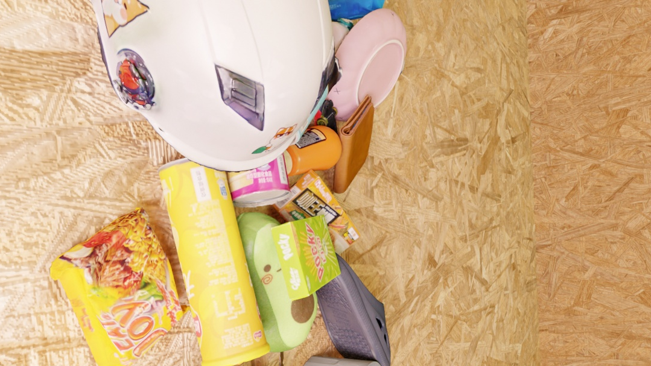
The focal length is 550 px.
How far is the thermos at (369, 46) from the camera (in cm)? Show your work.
Opposite edges: (375, 10), (374, 85)
Real size across the view ≈ 12.8 cm
Size in pixels = √((375 − 374)² + (85 − 10)²) = 75 px
Depth = focal length × real size ÷ size in pixels = 550 × 12.8 ÷ 75 = 93.9 cm
